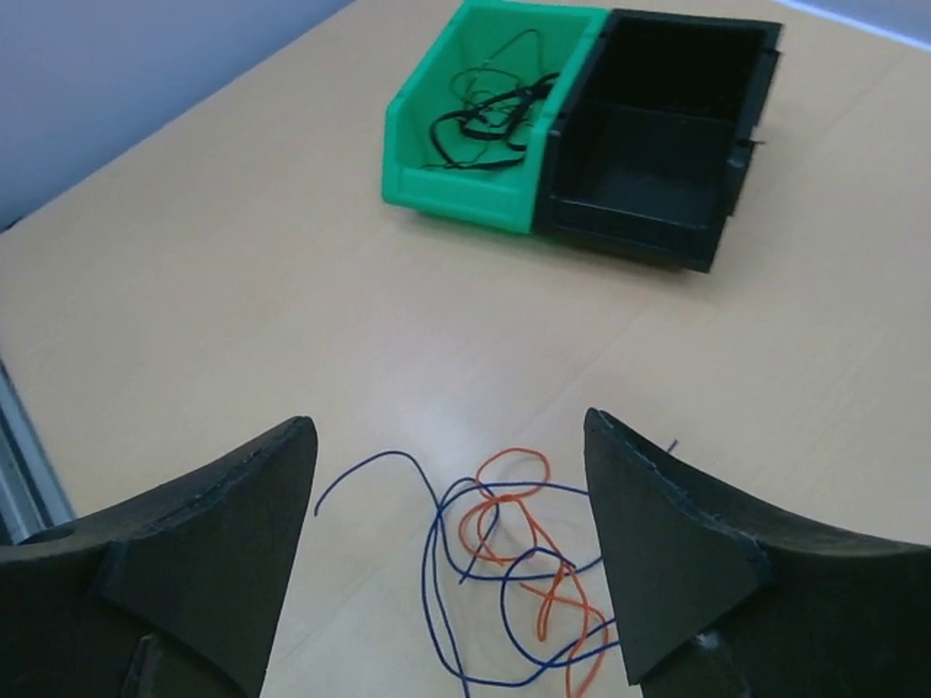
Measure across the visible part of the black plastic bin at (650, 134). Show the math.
Actual span ≈ 12.3 cm
Edges: (563, 103), (751, 154)
Apparent span = √((751 - 563)² + (154 - 103)²) = 195 px
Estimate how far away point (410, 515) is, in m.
0.336
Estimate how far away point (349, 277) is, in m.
0.439
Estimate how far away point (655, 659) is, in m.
0.095
